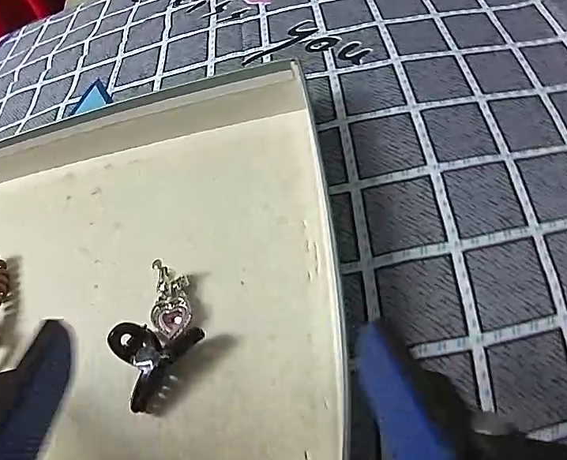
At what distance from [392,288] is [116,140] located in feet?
0.588

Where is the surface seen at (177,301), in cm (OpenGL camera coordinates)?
(-4.5, -3.1, -20.5)

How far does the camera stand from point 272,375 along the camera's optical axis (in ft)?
0.611

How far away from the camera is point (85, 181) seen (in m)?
0.272

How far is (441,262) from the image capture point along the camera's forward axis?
19.8 cm

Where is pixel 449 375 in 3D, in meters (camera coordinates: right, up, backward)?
(0.064, -0.055, -0.171)

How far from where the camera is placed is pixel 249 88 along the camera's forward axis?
0.250 m

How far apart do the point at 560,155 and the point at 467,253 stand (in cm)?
7.8

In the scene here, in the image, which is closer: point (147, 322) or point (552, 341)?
point (552, 341)

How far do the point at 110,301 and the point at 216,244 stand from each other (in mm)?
58

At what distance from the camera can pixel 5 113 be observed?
0.352m

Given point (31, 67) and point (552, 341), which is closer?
point (552, 341)

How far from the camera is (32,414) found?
0.083 metres

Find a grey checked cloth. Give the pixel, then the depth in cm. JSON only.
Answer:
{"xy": [545, 178], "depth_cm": 20.7}

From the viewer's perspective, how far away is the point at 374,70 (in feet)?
0.886

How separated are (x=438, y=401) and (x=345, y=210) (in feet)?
0.470

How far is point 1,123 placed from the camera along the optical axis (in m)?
0.345

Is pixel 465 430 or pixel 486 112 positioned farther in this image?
pixel 486 112
